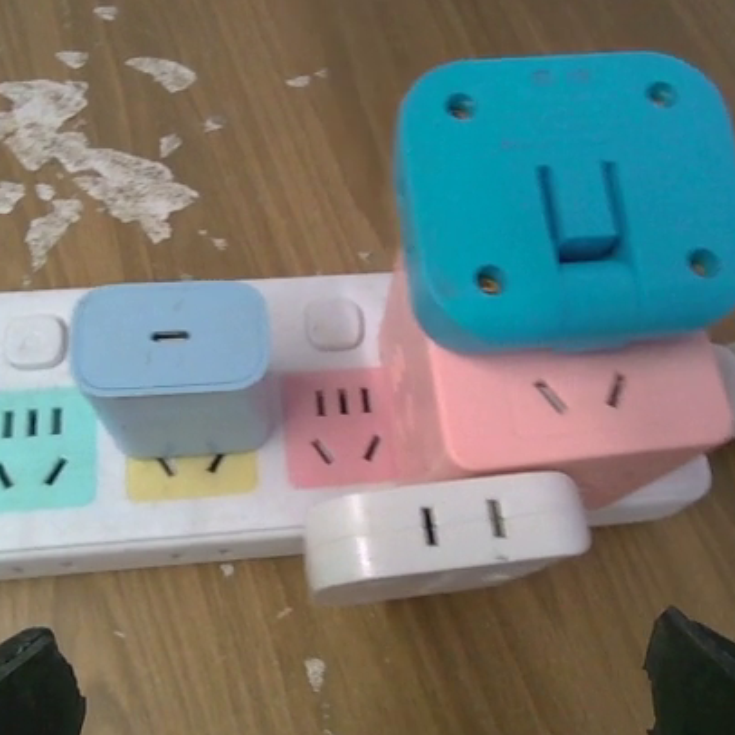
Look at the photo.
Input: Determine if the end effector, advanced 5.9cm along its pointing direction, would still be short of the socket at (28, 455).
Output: Yes.
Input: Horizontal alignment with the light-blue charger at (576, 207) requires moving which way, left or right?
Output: right
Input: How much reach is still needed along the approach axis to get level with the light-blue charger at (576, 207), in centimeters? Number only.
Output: 6.3
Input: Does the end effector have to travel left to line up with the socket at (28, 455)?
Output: Yes.
